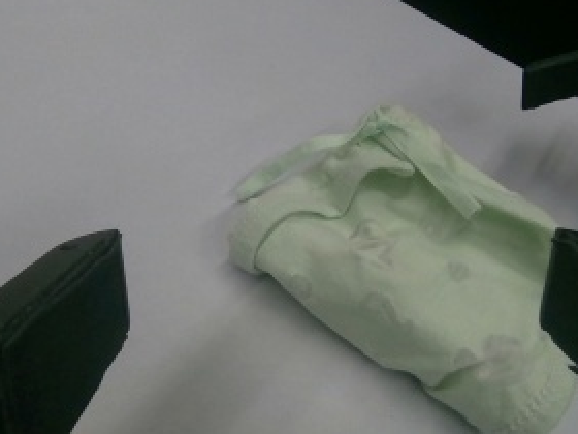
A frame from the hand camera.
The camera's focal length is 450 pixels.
[request] I wonder if the spot at [257, 85] is further away from the camera than the spot at [356, 201].
[reply] yes
[request] Checking: how far is the spot at [25, 118] from the spot at [166, 308]? Use centimetres. A rough figure will do.
[reply] approximately 12 cm
[request] What's the depth to the spot at [430, 29]? Use centimetres. A rough figure will do.
[reply] approximately 40 cm
